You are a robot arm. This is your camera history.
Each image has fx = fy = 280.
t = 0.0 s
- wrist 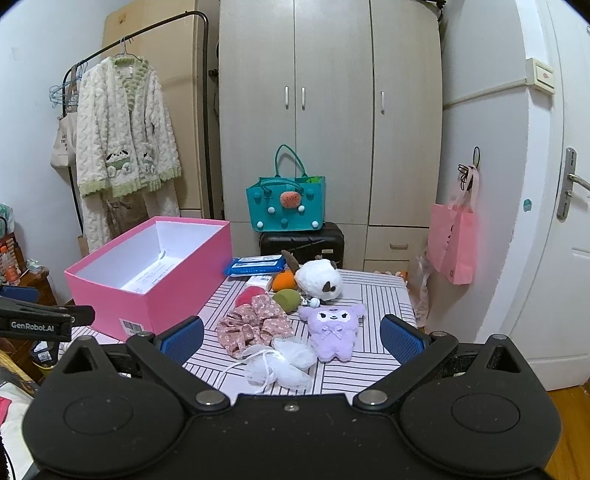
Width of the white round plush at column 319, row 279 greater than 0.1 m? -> no
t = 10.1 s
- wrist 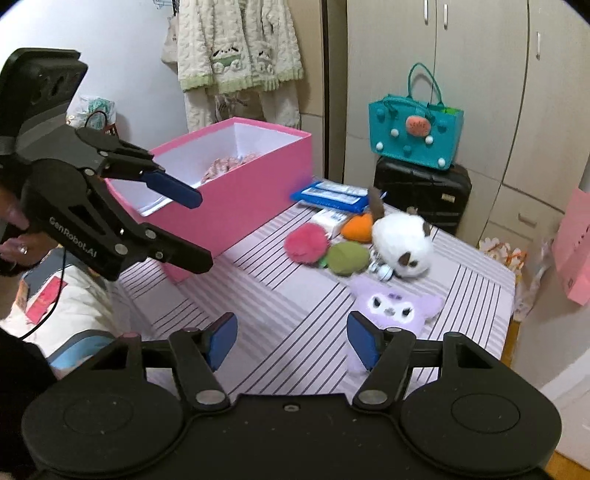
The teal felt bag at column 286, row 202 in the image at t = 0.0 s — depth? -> Relative to the camera, the teal felt bag at column 286, row 202 in the image at t = 0.0 s sits at a depth of 1.027 m.
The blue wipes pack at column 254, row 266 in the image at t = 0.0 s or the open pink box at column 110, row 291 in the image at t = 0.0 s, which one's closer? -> Between the open pink box at column 110, row 291 in the image at t = 0.0 s and the blue wipes pack at column 254, row 266 in the image at t = 0.0 s, the lens is nearest to the open pink box.
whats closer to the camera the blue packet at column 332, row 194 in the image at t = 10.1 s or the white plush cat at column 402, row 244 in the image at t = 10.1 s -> Of the white plush cat at column 402, row 244 in the image at t = 10.1 s and the blue packet at column 332, row 194 in the image at t = 10.1 s, the one nearer the lens is the white plush cat.
